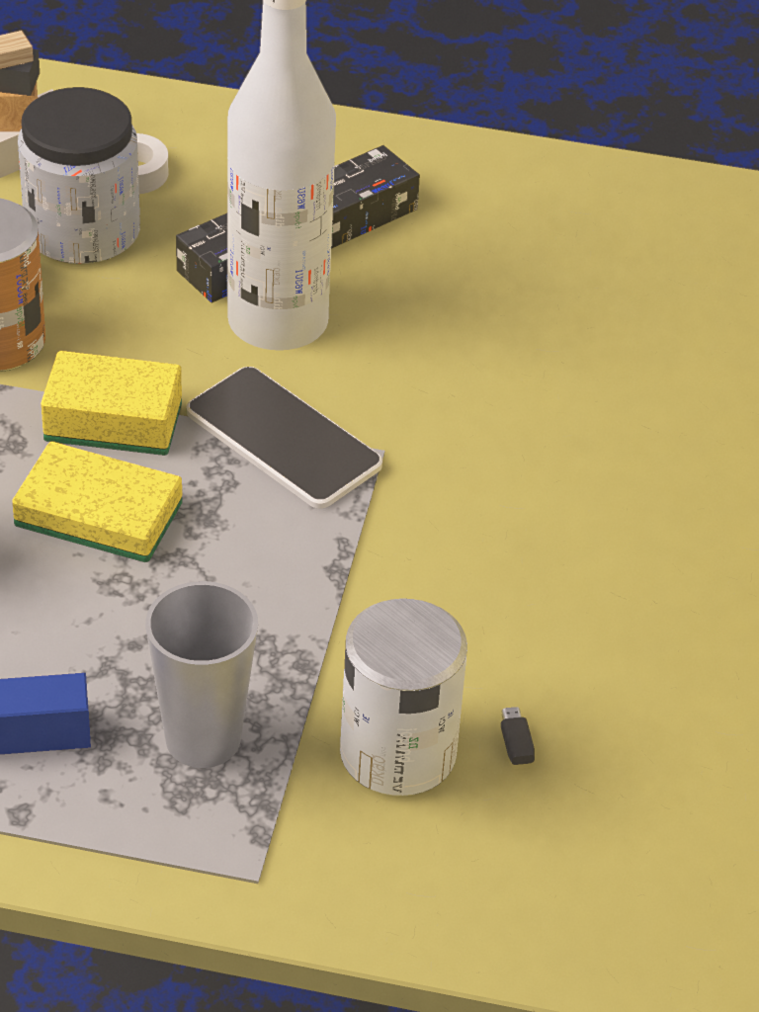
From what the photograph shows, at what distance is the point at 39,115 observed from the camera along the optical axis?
1855 millimetres

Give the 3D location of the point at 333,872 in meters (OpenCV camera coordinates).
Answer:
(-0.028, 0.223, 1.510)

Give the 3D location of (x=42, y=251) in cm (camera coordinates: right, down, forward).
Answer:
(-25.8, -19.5, 190.0)

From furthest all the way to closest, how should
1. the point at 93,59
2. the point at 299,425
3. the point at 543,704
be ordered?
the point at 93,59 > the point at 299,425 > the point at 543,704

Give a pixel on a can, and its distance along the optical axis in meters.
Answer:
(402, 696), 1.480 meters

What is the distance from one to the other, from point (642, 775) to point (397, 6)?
7.534ft

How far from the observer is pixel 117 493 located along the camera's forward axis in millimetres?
1691

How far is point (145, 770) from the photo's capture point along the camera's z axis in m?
1.55

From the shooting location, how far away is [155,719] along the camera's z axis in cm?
158.4

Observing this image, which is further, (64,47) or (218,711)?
(64,47)

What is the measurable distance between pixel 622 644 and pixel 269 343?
1.230 ft

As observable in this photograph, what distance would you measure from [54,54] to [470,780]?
87.09 inches

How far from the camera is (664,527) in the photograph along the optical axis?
5.681 feet

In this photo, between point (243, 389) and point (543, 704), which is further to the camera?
point (243, 389)

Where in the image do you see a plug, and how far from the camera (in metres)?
(517, 736), 1.579 metres

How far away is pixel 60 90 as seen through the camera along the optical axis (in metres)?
1.88

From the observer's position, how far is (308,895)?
4.910ft

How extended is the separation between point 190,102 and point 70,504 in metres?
0.51

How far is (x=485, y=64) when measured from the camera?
11.748 ft
